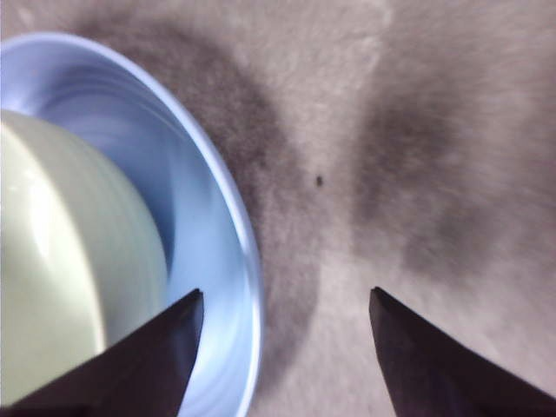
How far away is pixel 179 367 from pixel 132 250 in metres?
0.046

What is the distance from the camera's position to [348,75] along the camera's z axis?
0.423ft

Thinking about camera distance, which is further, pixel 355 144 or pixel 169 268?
pixel 169 268

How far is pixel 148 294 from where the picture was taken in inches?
5.27

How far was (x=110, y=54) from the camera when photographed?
0.442 ft

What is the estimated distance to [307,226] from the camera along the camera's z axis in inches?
5.68

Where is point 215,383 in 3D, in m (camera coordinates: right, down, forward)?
(-0.029, 0.075, 0.168)

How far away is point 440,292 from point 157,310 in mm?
97

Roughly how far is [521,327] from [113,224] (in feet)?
0.432

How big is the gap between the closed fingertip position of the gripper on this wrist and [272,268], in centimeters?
3.2

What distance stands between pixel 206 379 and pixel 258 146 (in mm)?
104

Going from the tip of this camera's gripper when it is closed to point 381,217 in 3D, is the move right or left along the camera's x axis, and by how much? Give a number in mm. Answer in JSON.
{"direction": "right", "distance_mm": 32}

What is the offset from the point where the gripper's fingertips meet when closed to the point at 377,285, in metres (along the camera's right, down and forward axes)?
(0.031, -0.002, 0.014)

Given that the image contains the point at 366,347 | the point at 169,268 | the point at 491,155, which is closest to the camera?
the point at 491,155

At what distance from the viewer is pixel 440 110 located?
120mm

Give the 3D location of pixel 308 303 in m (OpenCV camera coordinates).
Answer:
(0.009, 0.037, 0.150)

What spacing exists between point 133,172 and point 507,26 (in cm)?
14.8

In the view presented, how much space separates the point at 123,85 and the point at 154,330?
10.6 cm

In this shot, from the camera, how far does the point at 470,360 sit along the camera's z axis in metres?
0.080

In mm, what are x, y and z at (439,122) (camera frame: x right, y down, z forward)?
(47, -26, 120)

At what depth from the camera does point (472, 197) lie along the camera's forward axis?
120 millimetres

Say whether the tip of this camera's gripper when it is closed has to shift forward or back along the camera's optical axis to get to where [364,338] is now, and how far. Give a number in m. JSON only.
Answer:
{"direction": "forward", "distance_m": 0.020}

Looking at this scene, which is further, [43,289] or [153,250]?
[43,289]

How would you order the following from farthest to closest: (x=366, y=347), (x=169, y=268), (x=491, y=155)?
(x=169, y=268) > (x=366, y=347) > (x=491, y=155)

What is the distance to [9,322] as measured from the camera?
0.573ft

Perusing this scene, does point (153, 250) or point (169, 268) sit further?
point (169, 268)

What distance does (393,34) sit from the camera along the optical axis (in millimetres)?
121
